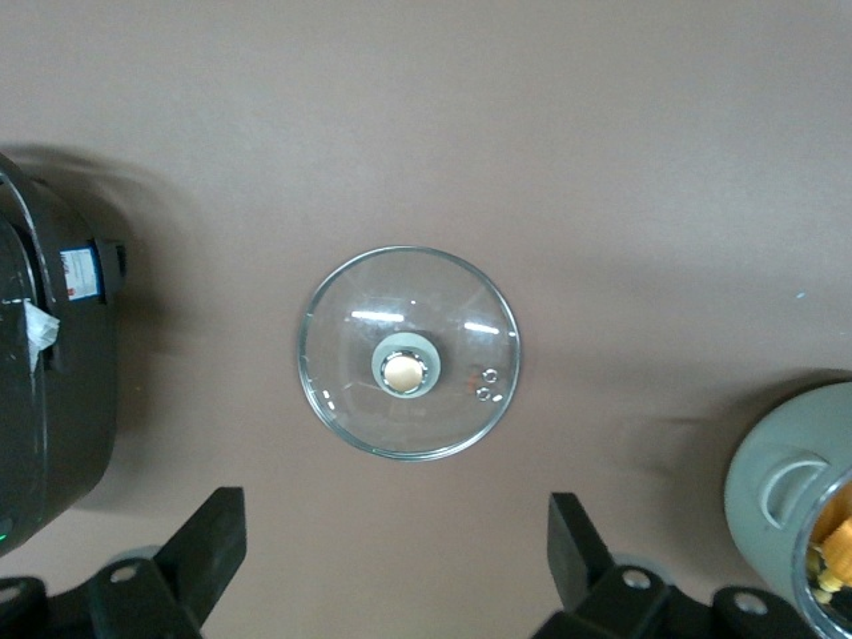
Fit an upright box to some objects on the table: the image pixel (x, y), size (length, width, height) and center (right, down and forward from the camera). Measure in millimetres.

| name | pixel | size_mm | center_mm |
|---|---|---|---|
| clear glass lid | [409, 353] | [234, 234, 62] | [-22, 47, 535] |

